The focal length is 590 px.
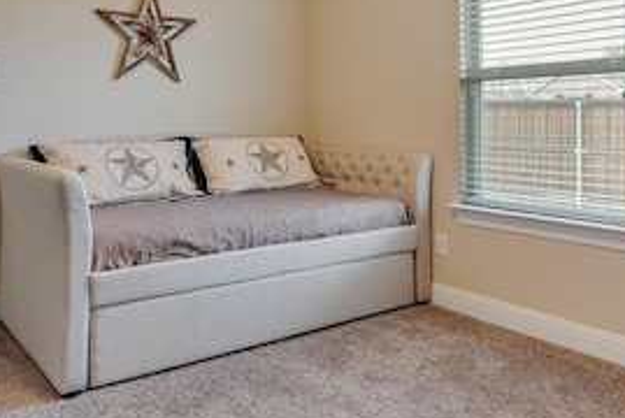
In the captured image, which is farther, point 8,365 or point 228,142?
point 228,142

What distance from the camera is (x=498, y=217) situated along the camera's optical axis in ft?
10.7

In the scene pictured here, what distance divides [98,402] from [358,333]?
1.33 m

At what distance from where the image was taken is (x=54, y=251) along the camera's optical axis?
227 cm

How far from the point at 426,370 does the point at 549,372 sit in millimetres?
497

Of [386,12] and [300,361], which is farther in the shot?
[386,12]

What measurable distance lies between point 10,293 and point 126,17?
1.65 meters

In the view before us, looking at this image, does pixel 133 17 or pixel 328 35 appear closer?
pixel 133 17

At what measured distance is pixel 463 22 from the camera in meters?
3.25

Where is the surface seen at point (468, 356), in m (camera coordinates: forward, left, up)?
(2.90, -0.64, -0.61)

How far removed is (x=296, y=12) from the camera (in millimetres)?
4120

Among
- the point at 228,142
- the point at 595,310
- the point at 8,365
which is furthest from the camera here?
the point at 228,142

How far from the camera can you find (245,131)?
3.95m

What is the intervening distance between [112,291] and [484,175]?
6.75ft

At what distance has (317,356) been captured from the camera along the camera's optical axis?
280cm

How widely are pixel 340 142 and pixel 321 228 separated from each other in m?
1.15

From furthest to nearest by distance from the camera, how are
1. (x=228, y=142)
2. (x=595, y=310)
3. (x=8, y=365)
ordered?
1. (x=228, y=142)
2. (x=595, y=310)
3. (x=8, y=365)

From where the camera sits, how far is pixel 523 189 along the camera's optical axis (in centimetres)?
322

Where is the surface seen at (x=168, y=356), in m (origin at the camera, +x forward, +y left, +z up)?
(2.54, 0.63, -0.60)

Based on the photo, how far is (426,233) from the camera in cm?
354

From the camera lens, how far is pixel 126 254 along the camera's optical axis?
2.37 meters

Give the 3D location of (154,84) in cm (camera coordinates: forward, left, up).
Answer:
(342, 98, 76)

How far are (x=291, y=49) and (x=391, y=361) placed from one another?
2278 millimetres
